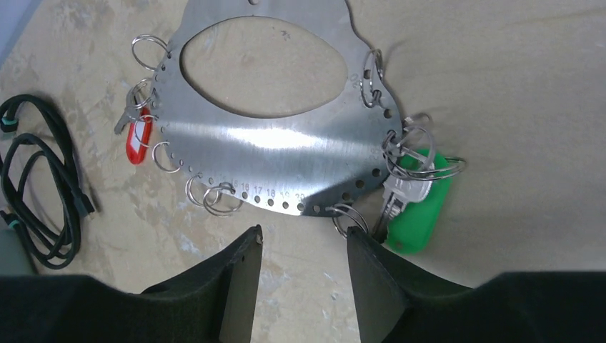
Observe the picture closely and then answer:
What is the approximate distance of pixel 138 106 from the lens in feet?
0.74

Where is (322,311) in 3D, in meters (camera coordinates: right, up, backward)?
(0.008, -0.078, -0.178)

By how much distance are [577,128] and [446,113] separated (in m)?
0.04

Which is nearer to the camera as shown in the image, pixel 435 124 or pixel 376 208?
pixel 435 124

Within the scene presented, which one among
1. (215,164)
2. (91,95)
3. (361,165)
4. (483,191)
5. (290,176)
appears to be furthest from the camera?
(91,95)

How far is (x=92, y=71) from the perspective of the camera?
0.833ft

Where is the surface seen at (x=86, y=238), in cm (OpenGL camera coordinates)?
(-23.6, -6.7, -32.7)

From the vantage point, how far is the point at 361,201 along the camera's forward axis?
15.0cm

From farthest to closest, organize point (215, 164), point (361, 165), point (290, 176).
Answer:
point (215, 164), point (290, 176), point (361, 165)

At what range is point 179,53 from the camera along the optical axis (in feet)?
0.64

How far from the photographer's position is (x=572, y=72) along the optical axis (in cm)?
10.1

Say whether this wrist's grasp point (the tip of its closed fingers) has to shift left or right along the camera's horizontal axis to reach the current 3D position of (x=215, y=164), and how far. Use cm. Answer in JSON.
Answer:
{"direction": "left", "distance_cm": 5.7}

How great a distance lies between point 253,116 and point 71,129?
231 millimetres

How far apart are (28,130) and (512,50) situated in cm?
45.1

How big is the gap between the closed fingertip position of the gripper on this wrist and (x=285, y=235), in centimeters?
3.5

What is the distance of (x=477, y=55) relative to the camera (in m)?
0.11

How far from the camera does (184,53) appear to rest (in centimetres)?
19.2

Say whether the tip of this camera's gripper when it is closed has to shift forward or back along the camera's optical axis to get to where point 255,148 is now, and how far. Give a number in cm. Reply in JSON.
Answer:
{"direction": "forward", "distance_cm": 2.9}

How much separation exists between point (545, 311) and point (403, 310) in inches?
1.41

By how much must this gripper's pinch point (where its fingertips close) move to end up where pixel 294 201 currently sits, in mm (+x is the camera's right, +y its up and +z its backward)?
(-6, 12, -22)

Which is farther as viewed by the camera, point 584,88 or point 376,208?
point 376,208

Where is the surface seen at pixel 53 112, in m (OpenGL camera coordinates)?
(-0.246, 0.061, -0.295)

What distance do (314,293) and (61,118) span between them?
0.30m

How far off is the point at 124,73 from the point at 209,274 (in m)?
0.21

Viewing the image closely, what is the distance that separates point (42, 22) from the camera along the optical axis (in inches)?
11.06

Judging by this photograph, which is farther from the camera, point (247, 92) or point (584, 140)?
point (247, 92)

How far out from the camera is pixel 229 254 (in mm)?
105
